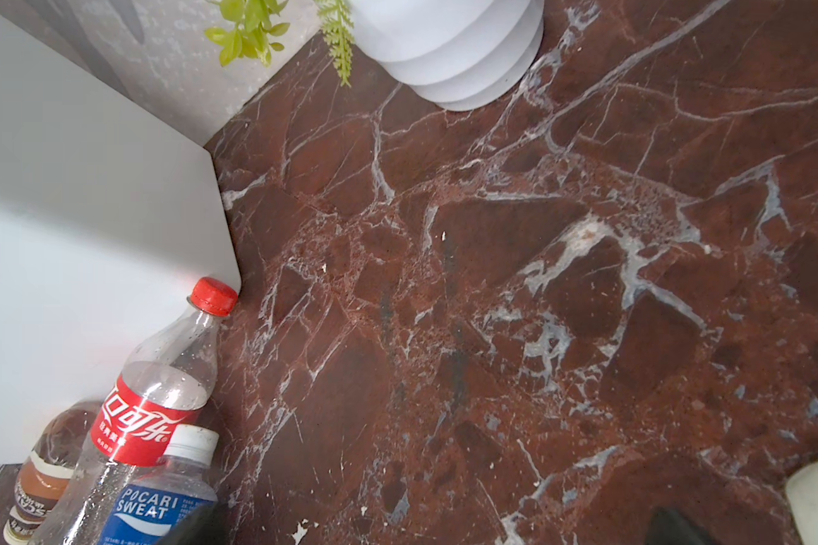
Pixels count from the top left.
> Would the bottle @ x=166, y=382 have to move leftward in the picture to reach its centre?
A: yes
B: no
B: no
> Bucketing x into two bins where bin 0 is the right half, which does the bottle @ x=166, y=382 fall in, column 1 or column 0?
A: column 1
B: column 0
A: column 1
